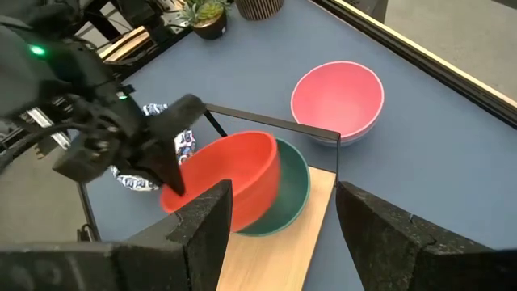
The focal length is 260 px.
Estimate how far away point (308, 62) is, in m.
0.58
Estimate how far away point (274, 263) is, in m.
0.39
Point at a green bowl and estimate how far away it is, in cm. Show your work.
Location: (292, 191)
Opposite edges: (264, 235), (299, 151)
Span in pixels = √((299 - 264)² + (235 - 151)²) = 91 px
Actual span ≈ 12.4 cm
Depth = focal length × actual span / span in pixels = 260 × 12.4 / 91 = 35.4 cm
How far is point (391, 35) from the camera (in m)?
0.54
